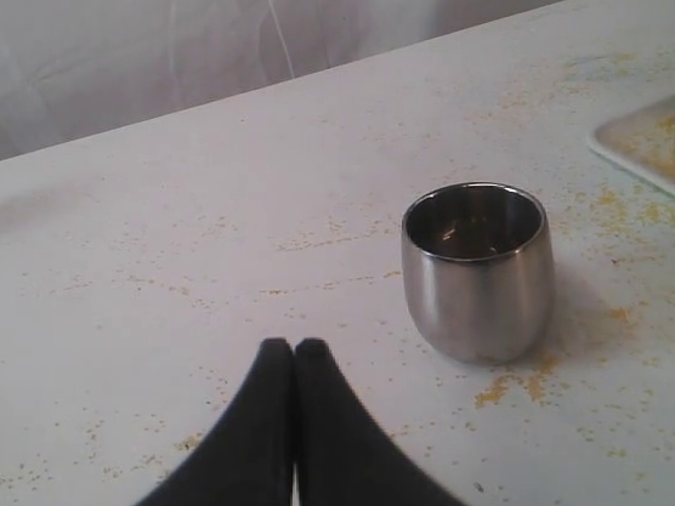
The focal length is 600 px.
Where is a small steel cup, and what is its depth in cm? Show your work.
Pixel: (476, 238)
Edge pixels: (478, 183), (478, 362)
Span in the image = 362 - 183 = 179 px
Real span ≈ 9.1 cm
Depth = focal length * real span / span in the image = 600 * 9.1 / 179 = 30.5 cm
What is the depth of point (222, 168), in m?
0.567
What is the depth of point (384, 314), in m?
0.356
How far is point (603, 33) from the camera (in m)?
0.617
